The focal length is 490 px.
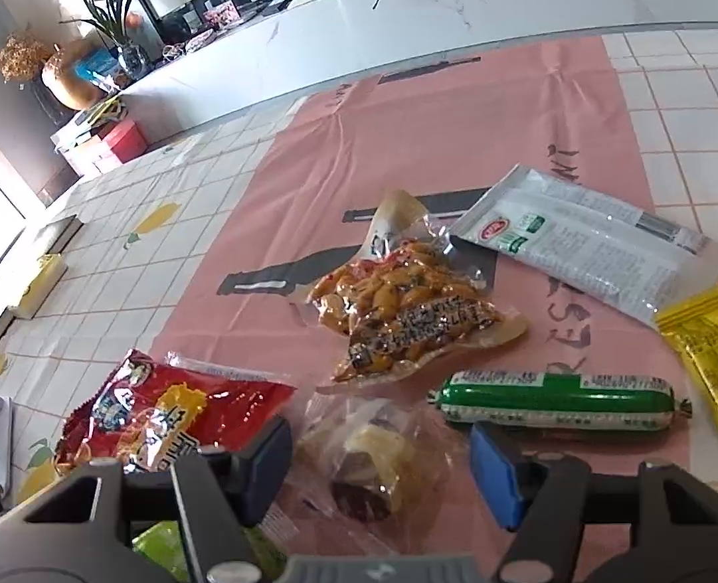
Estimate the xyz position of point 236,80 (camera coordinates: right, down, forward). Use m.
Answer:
(-0.496, -0.853, 1.841)

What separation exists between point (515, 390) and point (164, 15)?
243.1 centimetres

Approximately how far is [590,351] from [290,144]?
13.00 inches

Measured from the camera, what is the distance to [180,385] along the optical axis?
212mm

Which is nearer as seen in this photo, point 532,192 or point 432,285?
point 432,285

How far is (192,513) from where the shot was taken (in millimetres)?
68

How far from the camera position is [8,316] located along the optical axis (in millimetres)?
472

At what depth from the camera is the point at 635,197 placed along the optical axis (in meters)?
0.237

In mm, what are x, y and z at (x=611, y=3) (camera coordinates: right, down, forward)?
(797, -943, 1260)

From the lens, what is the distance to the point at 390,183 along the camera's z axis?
33.0cm

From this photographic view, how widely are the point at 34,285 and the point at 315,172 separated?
13.24 inches

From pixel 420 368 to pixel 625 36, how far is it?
37.9 cm

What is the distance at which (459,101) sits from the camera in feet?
1.221

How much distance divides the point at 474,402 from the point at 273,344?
0.427 feet

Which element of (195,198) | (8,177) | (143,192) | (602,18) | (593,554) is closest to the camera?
(593,554)

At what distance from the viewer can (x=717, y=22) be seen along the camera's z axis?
1142 millimetres

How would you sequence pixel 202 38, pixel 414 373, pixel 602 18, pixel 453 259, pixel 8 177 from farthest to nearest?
pixel 8 177
pixel 202 38
pixel 602 18
pixel 453 259
pixel 414 373

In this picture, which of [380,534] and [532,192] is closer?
[380,534]

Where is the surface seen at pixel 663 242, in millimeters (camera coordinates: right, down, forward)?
(139, -24, 197)

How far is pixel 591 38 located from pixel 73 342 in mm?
533

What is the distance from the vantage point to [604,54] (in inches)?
13.80

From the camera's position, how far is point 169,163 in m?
0.560

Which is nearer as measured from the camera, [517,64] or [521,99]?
[521,99]
